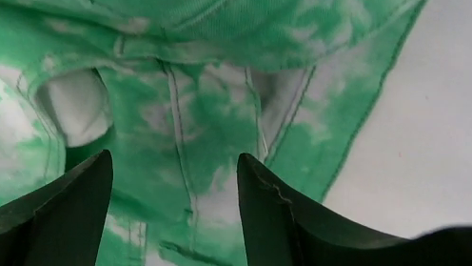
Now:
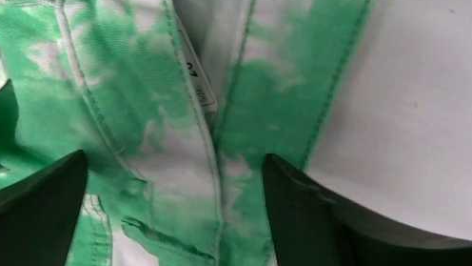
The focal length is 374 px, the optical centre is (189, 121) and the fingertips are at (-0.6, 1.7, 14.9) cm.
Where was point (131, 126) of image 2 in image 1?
[205, 170]
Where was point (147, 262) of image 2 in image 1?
out of view
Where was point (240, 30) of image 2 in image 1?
[295, 102]
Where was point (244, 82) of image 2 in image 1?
[290, 137]
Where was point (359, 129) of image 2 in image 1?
[363, 171]
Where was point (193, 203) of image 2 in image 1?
[235, 229]
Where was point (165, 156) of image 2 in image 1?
[223, 193]
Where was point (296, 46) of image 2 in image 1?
[330, 114]
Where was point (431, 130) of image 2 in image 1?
[409, 172]
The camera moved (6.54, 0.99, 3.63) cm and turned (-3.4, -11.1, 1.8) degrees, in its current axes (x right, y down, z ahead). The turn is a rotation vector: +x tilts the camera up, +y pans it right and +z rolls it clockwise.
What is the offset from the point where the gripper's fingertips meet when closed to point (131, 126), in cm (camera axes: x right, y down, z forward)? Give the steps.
Match in image 1: (205, 170)
Lens distortion: small
With the camera's turn undone = (205, 170) rotated by (3.4, 11.1, -1.8) degrees = (280, 147)
Shift in x = 280 - 131 = 149 px
Pixels from centre = 280 - 189 = 91 px
Depth = (focal length * move right - pixels from centre * move ahead) / shift = (374 * 6.54 - 91 * 3.63) / 149 = (2445.96 - 330.33) / 149 = 2115.63 / 149 = 14.2 cm
Right of the camera = (x - centre x) * depth / focal length = (131 - 189) * 14.2 / 374 = -2.2 cm
Down from the camera = (y - centre y) * depth / focal length = (126 - 121) * 14.2 / 374 = 0.2 cm
From the fingertips = (right, down, depth) - fingertips = (-2.2, 0.2, 14.2) - (-0.6, 1.7, 14.9) = (-1.6, -1.5, -0.7) cm
Between the fingers? maybe
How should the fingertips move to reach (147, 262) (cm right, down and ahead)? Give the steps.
Match in image 1: out of view, so can't triangulate
Depth by eye ~ 20.6 cm
Right of the camera = (x - centre x) * depth / focal length = (147 - 189) * 20.6 / 374 = -2.3 cm
Down from the camera = (y - centre y) * depth / focal length = (262 - 121) * 20.6 / 374 = 7.8 cm
From the fingertips = (right, down, depth) - fingertips = (-2.3, 7.8, 20.6) - (-0.6, 1.7, 14.9) = (-1.7, 6.1, 5.7) cm
Between the fingers? no
